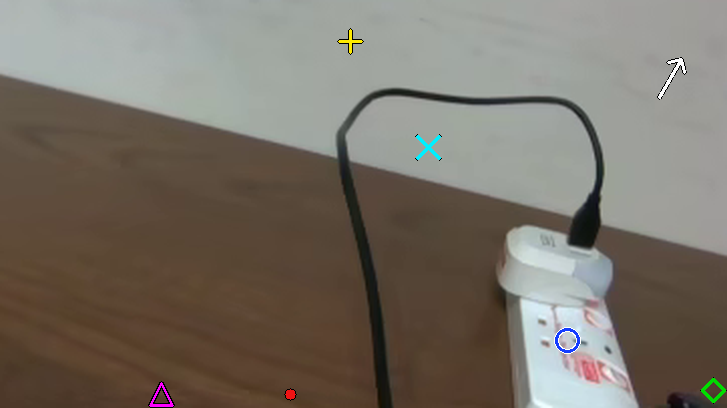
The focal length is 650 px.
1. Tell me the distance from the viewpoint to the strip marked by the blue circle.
Approximately 0.400m
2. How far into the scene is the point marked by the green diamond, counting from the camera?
Approximately 0.436m
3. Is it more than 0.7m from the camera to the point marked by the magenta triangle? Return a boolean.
False
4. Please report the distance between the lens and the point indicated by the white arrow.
Approximately 0.566m
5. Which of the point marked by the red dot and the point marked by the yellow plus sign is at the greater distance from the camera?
The point marked by the yellow plus sign
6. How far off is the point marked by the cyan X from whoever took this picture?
Approximately 0.620m
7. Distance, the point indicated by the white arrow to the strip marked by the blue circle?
Approximately 0.296m
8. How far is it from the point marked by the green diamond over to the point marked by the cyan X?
Approximately 0.303m
